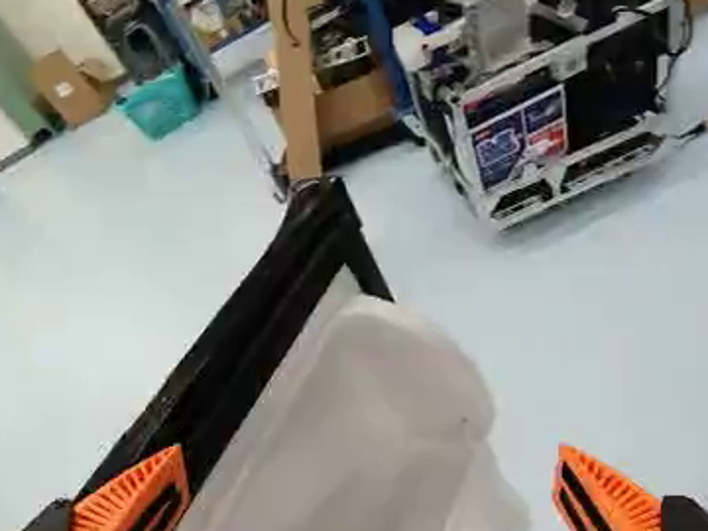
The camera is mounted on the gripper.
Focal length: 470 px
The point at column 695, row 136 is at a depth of 1.45 m.
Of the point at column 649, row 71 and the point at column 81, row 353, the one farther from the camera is the point at column 81, row 353.
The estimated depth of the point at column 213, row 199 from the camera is 2.59 m.
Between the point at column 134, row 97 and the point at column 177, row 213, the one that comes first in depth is the point at column 177, row 213.
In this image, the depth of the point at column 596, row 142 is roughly 1.34 m.
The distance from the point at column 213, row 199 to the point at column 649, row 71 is 2.00 m.
